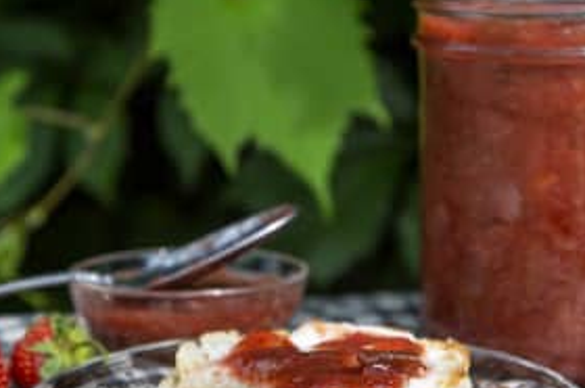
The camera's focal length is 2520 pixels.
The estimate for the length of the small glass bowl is 7.4 cm.
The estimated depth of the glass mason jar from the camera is 79.7 cm.
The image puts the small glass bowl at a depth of 81.2 cm.
